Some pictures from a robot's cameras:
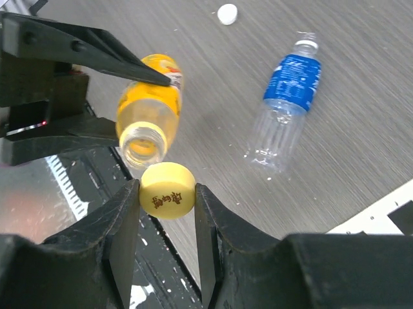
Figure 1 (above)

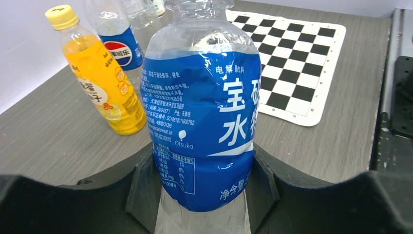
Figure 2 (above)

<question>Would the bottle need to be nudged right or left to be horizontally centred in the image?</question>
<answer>right</answer>
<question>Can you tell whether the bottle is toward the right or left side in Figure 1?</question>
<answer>right</answer>
